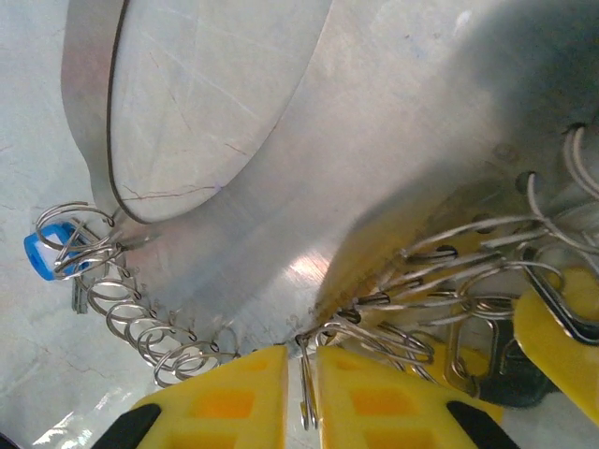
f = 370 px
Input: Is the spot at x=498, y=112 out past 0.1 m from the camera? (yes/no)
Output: no
